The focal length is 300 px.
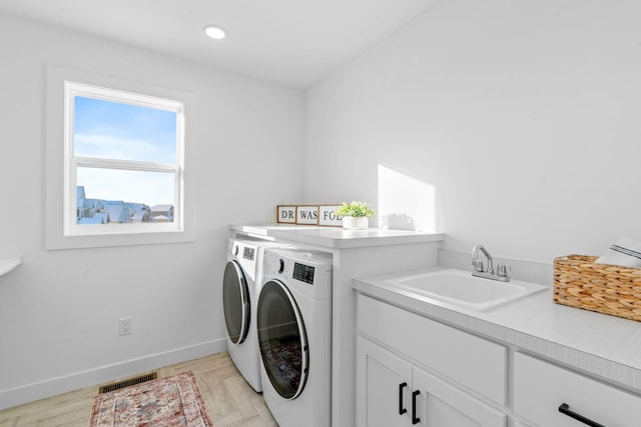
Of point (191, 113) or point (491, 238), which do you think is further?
point (191, 113)

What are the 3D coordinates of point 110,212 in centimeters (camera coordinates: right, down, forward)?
(-156, -1, 225)

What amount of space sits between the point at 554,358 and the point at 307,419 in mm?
1085

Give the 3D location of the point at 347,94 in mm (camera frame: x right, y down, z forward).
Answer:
(219, -982, 2506)

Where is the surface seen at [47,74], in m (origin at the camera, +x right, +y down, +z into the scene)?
(-1.75, -0.89, 1.94)

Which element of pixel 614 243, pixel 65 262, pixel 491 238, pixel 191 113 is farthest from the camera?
pixel 191 113

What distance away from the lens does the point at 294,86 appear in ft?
9.72

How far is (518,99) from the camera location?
143cm

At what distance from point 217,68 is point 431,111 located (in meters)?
1.81

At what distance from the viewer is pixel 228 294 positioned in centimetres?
230

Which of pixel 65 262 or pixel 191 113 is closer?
pixel 65 262

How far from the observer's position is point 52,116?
197cm

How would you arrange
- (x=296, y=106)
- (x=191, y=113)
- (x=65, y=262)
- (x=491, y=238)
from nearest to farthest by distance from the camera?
(x=491, y=238) < (x=65, y=262) < (x=191, y=113) < (x=296, y=106)

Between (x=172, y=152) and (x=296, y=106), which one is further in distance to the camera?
(x=296, y=106)

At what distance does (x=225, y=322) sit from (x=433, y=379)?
1.87m

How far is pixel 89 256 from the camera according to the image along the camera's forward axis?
2.10 meters

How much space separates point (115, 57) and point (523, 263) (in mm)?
2857

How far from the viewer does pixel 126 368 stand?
7.20 feet

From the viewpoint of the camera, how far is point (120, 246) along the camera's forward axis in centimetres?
219

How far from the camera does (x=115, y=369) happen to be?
2160 mm

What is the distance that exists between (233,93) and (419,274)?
2167mm

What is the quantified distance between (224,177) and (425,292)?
1.99m

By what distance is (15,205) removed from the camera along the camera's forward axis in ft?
6.19
